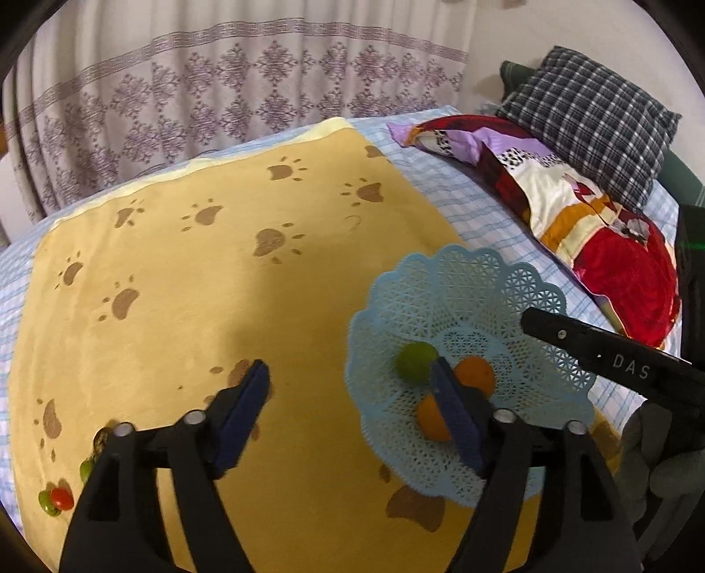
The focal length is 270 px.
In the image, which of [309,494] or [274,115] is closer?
[309,494]

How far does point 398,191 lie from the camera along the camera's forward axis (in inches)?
14.22

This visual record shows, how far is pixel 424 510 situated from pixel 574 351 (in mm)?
146

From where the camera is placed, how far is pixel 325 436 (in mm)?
181

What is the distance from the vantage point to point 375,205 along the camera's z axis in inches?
13.57

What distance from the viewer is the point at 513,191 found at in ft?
1.116

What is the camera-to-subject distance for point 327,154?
411 mm

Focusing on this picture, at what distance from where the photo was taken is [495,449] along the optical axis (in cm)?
6.0

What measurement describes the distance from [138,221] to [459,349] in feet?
1.470

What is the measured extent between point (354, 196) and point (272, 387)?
26.7 centimetres

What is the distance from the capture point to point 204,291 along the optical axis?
0.252 m

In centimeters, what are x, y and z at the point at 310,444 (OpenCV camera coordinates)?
(-2.9, 11.3, 17.7)

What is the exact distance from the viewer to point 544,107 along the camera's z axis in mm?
405

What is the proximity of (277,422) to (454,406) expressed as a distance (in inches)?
5.85

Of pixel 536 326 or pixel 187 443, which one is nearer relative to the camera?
pixel 187 443

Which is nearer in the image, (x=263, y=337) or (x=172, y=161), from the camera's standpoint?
(x=263, y=337)

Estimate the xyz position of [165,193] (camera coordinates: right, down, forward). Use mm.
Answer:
(-295, -156, 339)

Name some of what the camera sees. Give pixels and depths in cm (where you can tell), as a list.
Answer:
- patterned quilt (594,229)
- light blue lattice basket (476,287): 24.4 cm
- yellow paw-print blanket (198,287): 25.4 cm
- plaid pillow (591,115)
- curtain (220,102): 54.7 cm
- green tomato (414,361): 20.1 cm
